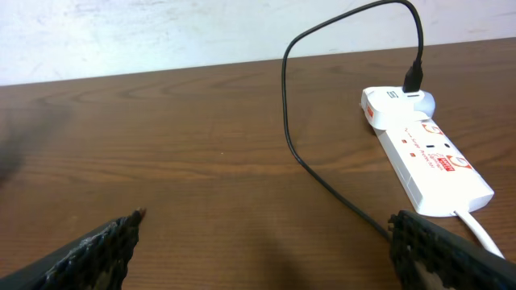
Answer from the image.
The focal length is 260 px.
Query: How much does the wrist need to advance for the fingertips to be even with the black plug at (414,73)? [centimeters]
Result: Around 22.2 cm
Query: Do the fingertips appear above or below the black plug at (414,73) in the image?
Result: Below
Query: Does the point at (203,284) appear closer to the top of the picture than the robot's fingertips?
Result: No
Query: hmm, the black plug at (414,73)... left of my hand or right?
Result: Right
